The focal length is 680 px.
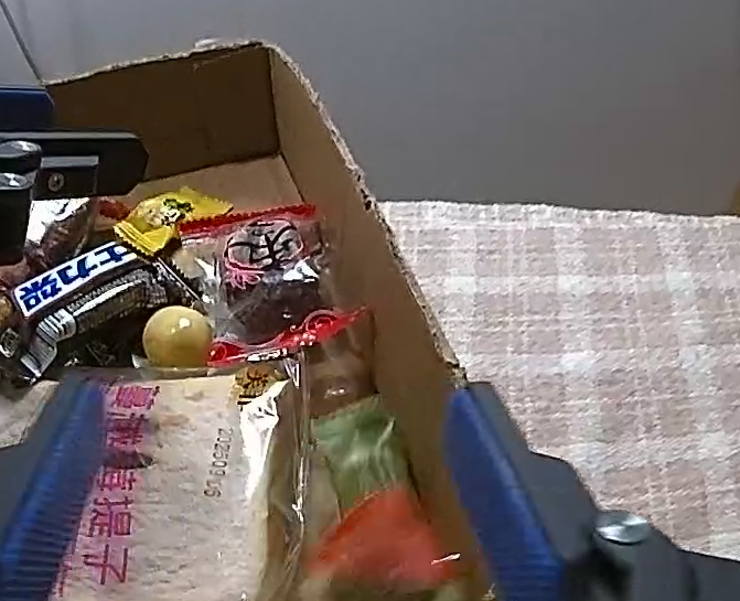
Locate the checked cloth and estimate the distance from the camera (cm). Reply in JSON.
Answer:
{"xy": [653, 360], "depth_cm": 23.9}

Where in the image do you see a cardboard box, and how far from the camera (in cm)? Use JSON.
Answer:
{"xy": [377, 227], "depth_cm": 20.3}

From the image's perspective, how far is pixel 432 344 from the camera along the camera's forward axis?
0.570ft

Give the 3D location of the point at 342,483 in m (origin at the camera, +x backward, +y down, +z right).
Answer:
(-0.200, 0.055, -0.007)

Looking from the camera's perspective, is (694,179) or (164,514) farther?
(694,179)

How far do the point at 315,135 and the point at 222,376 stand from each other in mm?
103

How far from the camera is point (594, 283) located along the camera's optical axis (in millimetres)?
266

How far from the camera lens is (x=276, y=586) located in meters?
0.154

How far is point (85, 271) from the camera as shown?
0.224 meters

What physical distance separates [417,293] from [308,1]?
52.1 centimetres

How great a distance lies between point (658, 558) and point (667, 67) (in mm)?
663

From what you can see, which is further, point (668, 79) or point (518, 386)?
point (668, 79)

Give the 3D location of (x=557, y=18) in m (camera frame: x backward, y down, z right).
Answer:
(-0.598, -0.264, 0.188)

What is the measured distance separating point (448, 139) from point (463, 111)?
3.9cm

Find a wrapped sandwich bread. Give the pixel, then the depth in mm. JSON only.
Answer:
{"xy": [157, 503], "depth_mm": 160}

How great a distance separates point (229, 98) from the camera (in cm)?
29.5

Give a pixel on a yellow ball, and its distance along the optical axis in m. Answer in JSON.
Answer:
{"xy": [175, 340], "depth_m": 0.228}

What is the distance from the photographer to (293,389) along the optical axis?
0.191 metres

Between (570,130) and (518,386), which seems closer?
(518,386)

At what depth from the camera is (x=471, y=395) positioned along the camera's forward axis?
0.380ft

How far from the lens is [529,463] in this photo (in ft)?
0.325
